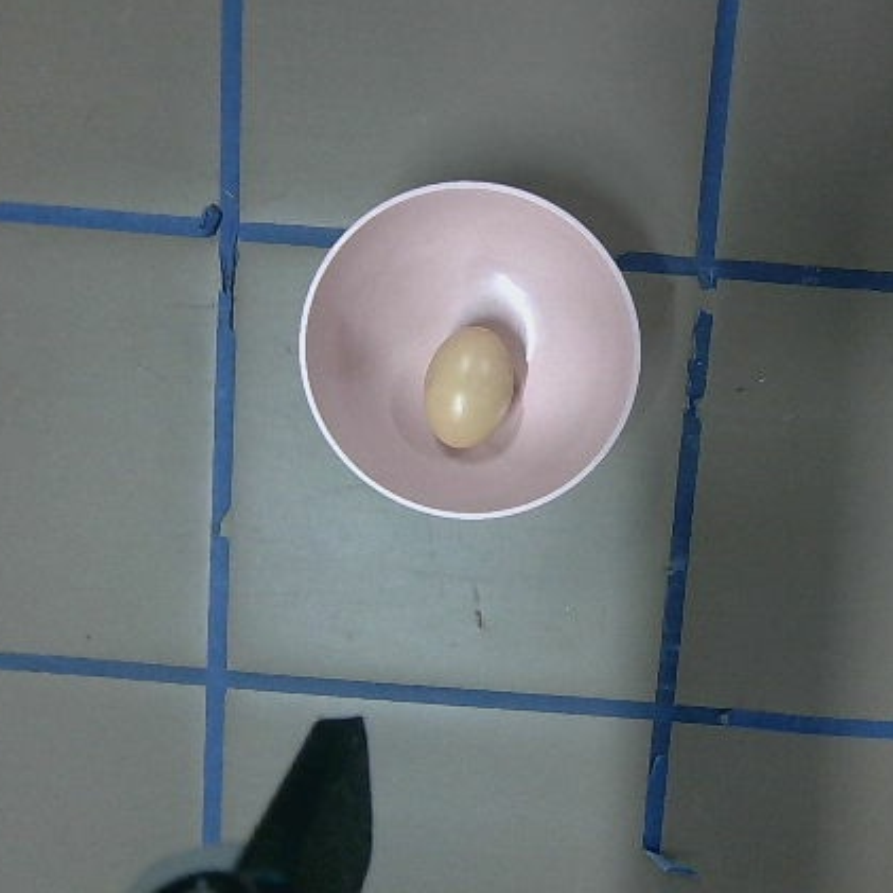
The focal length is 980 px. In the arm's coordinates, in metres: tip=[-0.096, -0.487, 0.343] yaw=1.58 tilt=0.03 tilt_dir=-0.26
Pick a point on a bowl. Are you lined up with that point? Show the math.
Bowl: pixel (448, 257)
Spot straight below the gripper: (618, 430)
Gap right in the image ≈ -0.081 m
Gap up in the image ≈ 0.077 m
Image right, in the arm's axes = (cos(yaw), sin(yaw)) = (cos(1.58), sin(1.58)) = (-0.009, 1.000)
Image up, in the arm's axes = (-sin(yaw), cos(yaw)) = (-1.000, -0.009)
Move = gap right × image right + gap up × image up = -0.081 × (-0.009, 1.000) + 0.077 × (-1.000, -0.009) = (-0.076, -0.082) m
Target = tip + move = (-0.096, -0.487) + (-0.076, -0.082) = (-0.172, -0.569) m
Distance to move = √((-0.076)² + (-0.082)²) = 0.112 m
Lined up (within 0.02 m)? 0.112 ≥ 0.02, so no
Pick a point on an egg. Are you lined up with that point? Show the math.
Egg: pixel (467, 382)
Spot straight below the gripper: (618, 430)
Gap right in the image ≈ -0.070 m
Gap up in the image ≈ 0.018 m
Image right, in the arm's axes = (cos(yaw), sin(yaw)) = (cos(1.58), sin(1.58)) = (-0.009, 1.000)
Image up, in the arm's axes = (-sin(yaw), cos(yaw)) = (-1.000, -0.009)
Move = gap right × image right + gap up × image up = -0.070 × (-0.009, 1.000) + 0.018 × (-1.000, -0.009) = (-0.017, -0.070) m
Target = tip + move = (-0.096, -0.487) + (-0.017, -0.070) = (-0.113, -0.557) m
Distance to move = √((-0.017)² + (-0.070)²) = 0.072 m
Lined up (within 0.02 m)? 0.072 ≥ 0.02, so no
